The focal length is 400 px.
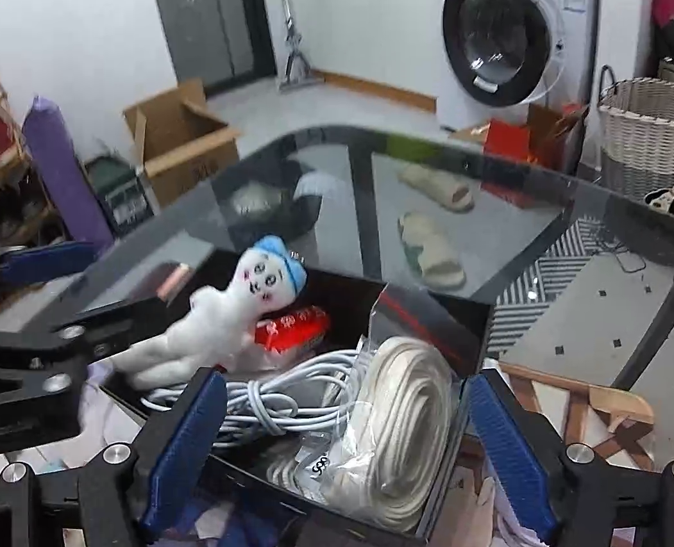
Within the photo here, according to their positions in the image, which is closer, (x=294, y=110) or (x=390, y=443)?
(x=390, y=443)

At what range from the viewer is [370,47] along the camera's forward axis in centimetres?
170.9

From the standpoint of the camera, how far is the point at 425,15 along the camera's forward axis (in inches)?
52.51

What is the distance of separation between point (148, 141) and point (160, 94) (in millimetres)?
185

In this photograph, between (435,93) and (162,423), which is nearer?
(162,423)

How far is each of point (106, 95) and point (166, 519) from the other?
5.141 ft

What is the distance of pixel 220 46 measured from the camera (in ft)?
6.359

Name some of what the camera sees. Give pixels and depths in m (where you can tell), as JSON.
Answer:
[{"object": "bagged white rope", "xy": [403, 427]}, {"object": "red packet", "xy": [295, 327], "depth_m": 0.208}]

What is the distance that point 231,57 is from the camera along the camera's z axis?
2016 mm

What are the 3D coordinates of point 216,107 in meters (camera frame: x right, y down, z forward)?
(-0.706, -0.966, 2.073)

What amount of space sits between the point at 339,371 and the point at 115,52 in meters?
1.510

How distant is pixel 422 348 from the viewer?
0.579ft

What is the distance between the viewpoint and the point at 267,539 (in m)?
0.176

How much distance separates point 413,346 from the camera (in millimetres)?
175

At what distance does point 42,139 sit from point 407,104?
155.0cm

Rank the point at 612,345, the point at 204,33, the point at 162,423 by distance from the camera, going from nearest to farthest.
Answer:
the point at 162,423, the point at 612,345, the point at 204,33

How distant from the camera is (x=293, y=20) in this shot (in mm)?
1995

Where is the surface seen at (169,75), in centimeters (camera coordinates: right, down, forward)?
(-65.4, -76.5, 128.8)
